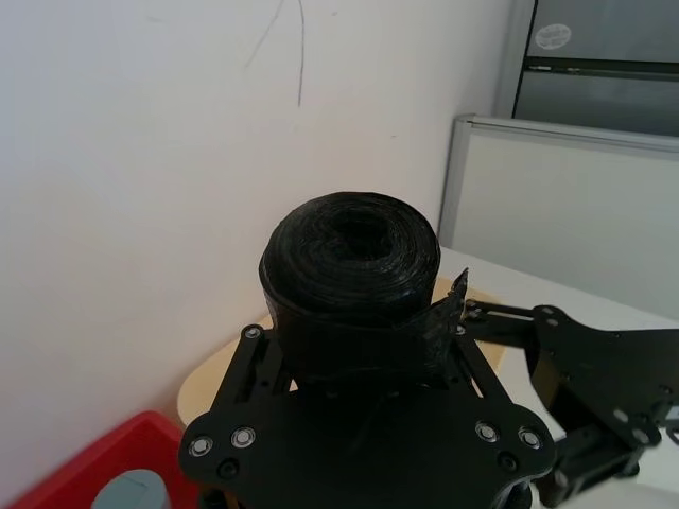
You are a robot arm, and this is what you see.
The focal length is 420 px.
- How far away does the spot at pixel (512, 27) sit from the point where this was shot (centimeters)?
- 86.7 centimeters
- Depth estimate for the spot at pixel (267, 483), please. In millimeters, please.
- 107 millimeters
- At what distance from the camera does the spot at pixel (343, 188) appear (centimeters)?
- 56.0 centimeters
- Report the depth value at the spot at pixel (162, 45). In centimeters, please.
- 29.6 centimeters
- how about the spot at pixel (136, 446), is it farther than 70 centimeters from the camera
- no
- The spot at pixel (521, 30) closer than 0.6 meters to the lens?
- no
